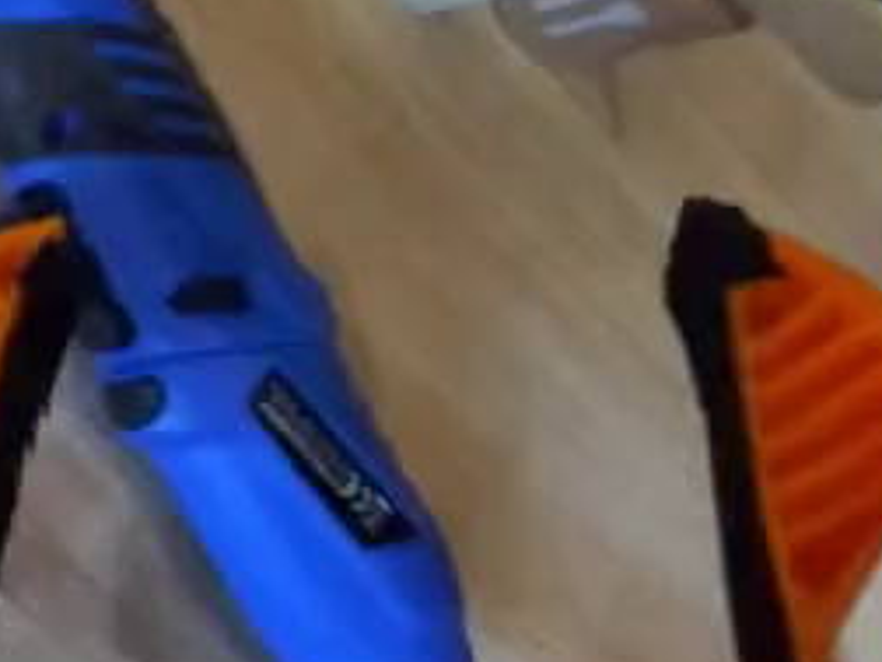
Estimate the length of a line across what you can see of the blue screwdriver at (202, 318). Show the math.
Real size ~ 4.8 cm
Opposite edges: (99, 377), (303, 261)
Apparent size = sqrt((303 - 99)**2 + (377 - 261)**2) = 235 px
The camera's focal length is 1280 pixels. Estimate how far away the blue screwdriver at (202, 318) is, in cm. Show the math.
Distance from the camera = focal length * real size / apparent size = 1280 * 4.8 / 235 = 26.1 cm
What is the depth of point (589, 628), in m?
0.367
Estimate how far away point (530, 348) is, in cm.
36.5
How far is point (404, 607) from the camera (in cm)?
26.5
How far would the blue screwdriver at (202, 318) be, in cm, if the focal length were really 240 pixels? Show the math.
Distance from the camera = focal length * real size / apparent size = 240 * 4.8 / 235 = 4.9 cm
